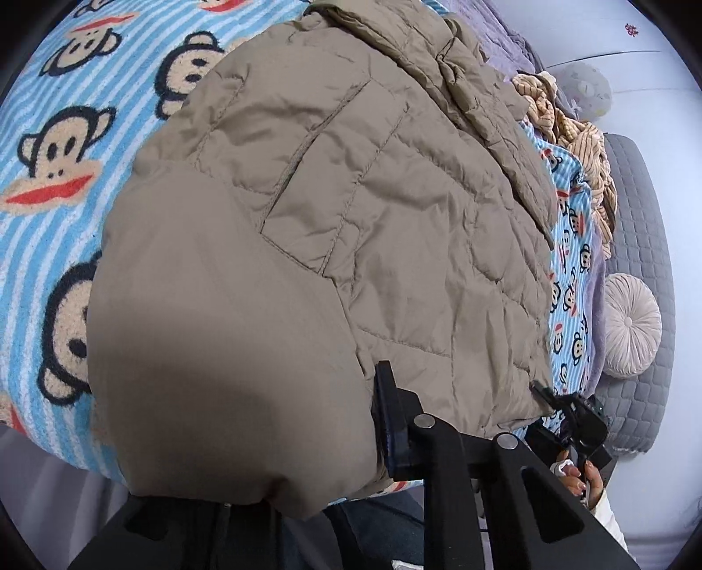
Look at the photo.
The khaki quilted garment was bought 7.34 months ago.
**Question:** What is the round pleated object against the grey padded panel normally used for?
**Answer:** Resting or leaning on, as a cushion

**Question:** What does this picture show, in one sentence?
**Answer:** A khaki quilted garment is spread out on a blue and white striped cloth printed with monkey faces, with black grippers holding its edges.

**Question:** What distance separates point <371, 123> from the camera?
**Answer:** Roughly 13.9cm

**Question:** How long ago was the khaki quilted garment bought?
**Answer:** 7.34 months ago

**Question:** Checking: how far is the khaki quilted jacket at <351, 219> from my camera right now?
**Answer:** Roughly 13.6cm

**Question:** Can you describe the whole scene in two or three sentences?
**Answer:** A wide-angle view looks down on a khaki padded garment laid over a blue and white striped cloth with cartoon monkey faces. A black gripper is in the foreground, and a hand works another black device at the right. Behind them are a tan bundled cloth, a grey quilted panel, a pale round cushion and a white wall.

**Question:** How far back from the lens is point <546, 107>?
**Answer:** Roughly 47.2cm

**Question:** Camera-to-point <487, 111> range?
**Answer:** Roughly 23.8cm

